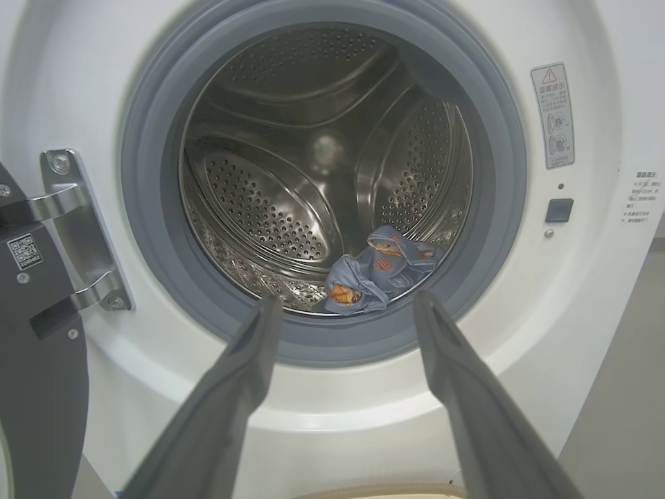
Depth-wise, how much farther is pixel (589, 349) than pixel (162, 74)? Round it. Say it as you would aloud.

Nine centimetres.

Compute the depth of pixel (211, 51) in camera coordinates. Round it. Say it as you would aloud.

Twenty-four centimetres.

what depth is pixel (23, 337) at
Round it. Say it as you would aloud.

Twenty-four centimetres.

